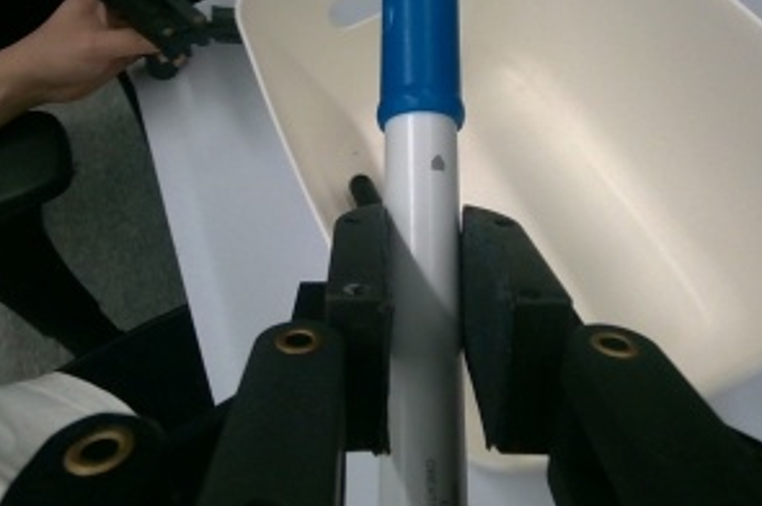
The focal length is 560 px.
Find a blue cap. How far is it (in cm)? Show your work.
Pixel: (422, 73)
Opposite edges: (383, 25), (455, 22)
Span in the image = sqrt((455 - 383)^2 + (25 - 22)^2) = 72 px
Physical span ≈ 1.5 cm
Distance from the camera = focal length * physical span / span in the image = 560 * 1.5 / 72 = 11.7 cm
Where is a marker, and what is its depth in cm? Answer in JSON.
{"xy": [422, 484], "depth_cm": 8.5}
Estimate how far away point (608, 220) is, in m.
0.328
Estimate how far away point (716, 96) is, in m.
0.247
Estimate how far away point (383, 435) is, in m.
0.078
